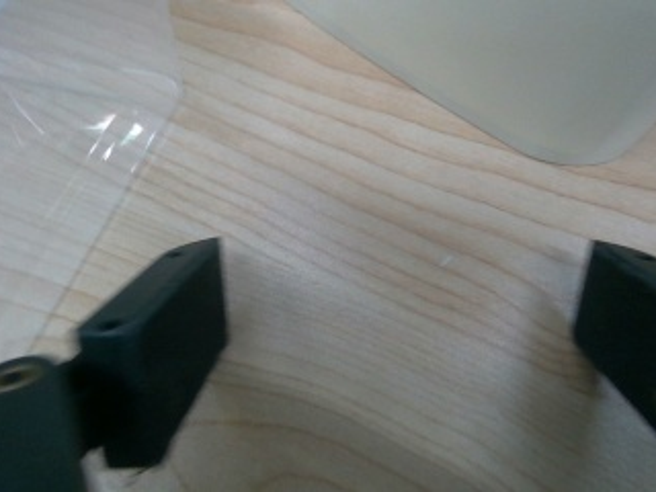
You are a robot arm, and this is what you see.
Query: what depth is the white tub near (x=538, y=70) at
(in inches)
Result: 5 inches
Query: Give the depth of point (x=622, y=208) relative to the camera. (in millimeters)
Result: 111 millimeters
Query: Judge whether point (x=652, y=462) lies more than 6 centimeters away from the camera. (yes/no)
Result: yes
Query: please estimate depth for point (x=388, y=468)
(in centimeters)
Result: 9 centimeters
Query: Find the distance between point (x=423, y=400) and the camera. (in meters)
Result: 0.09 meters
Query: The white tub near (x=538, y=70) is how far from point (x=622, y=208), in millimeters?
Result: 47 millimeters
